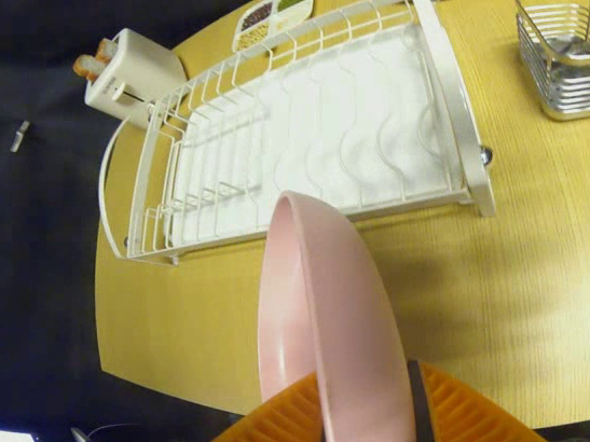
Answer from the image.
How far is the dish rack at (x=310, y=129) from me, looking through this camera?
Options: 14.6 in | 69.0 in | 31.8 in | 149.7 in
14.6 in
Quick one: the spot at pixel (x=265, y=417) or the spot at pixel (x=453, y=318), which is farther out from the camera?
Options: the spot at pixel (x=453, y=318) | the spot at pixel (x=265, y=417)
the spot at pixel (x=453, y=318)
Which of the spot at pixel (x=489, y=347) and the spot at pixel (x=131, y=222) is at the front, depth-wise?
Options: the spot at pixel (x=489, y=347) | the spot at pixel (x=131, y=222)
the spot at pixel (x=489, y=347)
